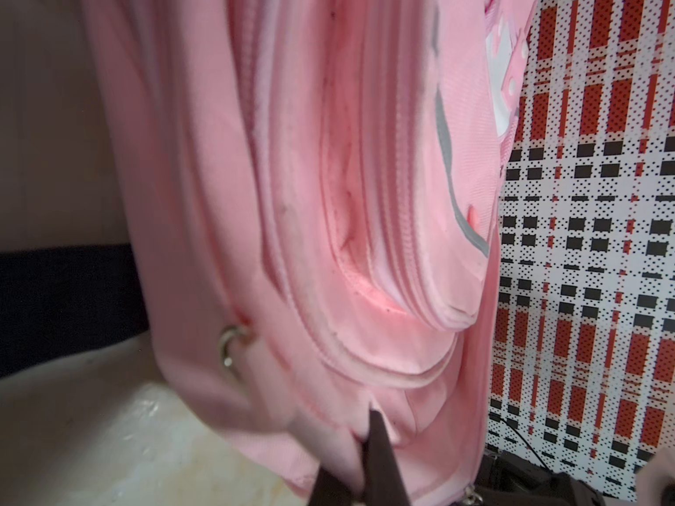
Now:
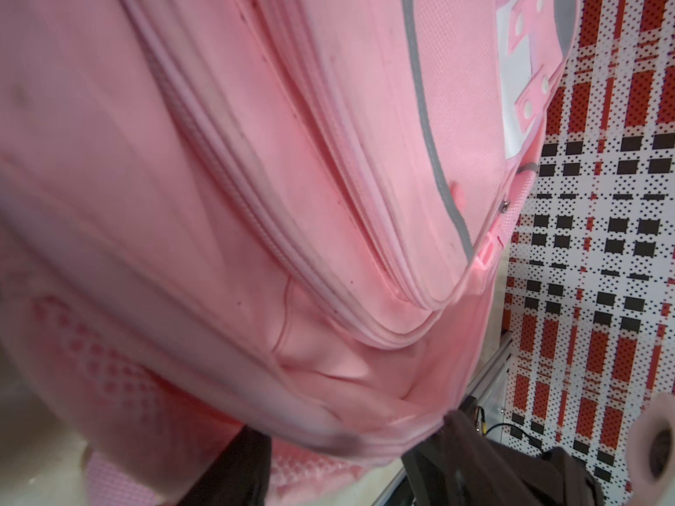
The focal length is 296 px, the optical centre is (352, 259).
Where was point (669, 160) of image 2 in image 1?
[618, 165]
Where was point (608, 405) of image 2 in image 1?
[573, 384]
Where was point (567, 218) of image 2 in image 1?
[532, 218]
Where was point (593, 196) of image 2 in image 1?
[554, 198]
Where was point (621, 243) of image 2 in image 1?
[579, 240]
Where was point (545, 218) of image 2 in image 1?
[513, 219]
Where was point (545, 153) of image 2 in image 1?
[511, 159]
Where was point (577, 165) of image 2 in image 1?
[539, 170]
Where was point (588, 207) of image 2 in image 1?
[551, 208]
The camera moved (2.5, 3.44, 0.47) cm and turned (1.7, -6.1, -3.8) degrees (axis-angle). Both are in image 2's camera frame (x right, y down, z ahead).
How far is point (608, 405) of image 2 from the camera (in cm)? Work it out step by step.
Same point in image 1: (573, 384)
Lens distortion: small, but non-square pixels can throw off triangulation
Depth by eye ≈ 49.6 cm
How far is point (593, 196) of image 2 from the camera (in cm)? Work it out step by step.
Same point in image 1: (554, 198)
Lens distortion: small
With the camera's turn undone = (554, 198) rotated by (-1.7, 6.1, 3.8) degrees = (606, 218)
Disparity in y = 218 − 196 = 22 px
Pixels from centre = 218 − 259 = -41 px
Depth = (focal length × move down − pixels from centre × move ahead) ÷ disparity = (296 × 3.44 − (-41) × 0.47) ÷ 22 = (1018.24 − (-19.27)) ÷ 22 = 1037.51 ÷ 22 = 47.2 cm
